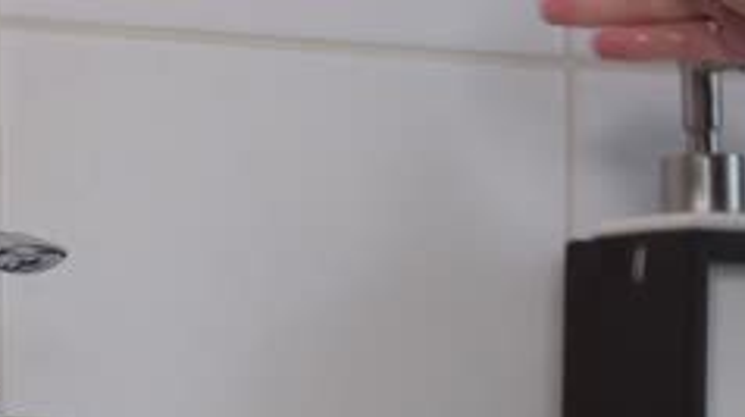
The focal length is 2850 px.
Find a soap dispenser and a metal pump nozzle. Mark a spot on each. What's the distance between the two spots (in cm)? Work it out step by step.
Soap dispenser: at (705, 387), depth: about 99.6 cm
Metal pump nozzle: at (702, 152), depth: about 102.3 cm
Difference across the image: about 8.5 cm
Depth difference = 102.3 - 99.6 = 2.7 cm
Distance = sqrt(difference across the image^2 + depth difference^2) = sqrt(8.5^2 + 2.7^2) = 8.9 cm
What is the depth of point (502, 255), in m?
1.053
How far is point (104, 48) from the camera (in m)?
0.996
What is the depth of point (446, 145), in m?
1.044
